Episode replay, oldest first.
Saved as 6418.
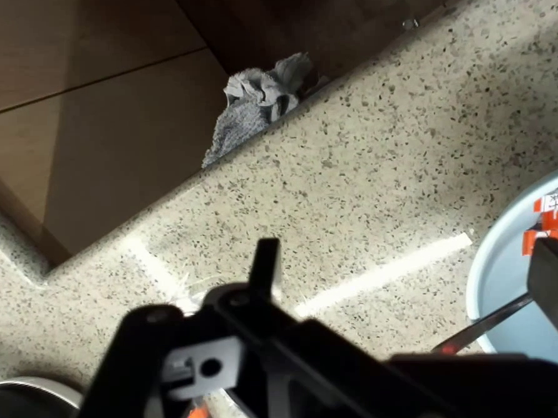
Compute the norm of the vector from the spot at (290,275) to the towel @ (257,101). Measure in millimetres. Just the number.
166
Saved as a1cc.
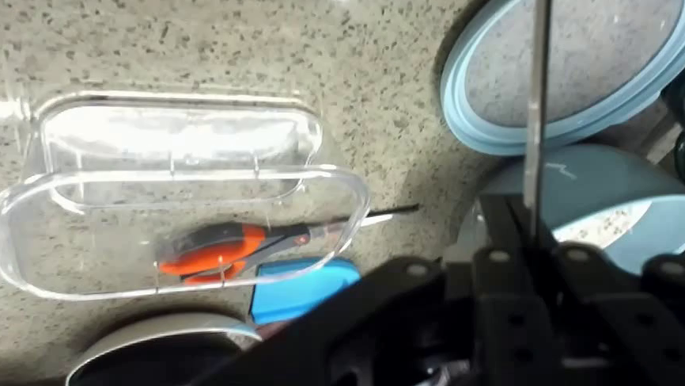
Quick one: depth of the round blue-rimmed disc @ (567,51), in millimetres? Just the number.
373
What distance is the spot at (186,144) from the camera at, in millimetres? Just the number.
365
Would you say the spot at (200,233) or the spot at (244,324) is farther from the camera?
spot at (244,324)
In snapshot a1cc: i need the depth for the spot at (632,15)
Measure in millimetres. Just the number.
356
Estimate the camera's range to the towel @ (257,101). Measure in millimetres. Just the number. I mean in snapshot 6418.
437
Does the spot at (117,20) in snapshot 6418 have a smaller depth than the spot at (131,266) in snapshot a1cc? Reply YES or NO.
NO
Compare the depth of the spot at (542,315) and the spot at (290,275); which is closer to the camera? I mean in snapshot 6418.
spot at (542,315)
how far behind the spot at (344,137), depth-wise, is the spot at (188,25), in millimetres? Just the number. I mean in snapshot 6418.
763
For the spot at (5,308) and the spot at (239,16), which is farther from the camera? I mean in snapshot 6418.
spot at (239,16)
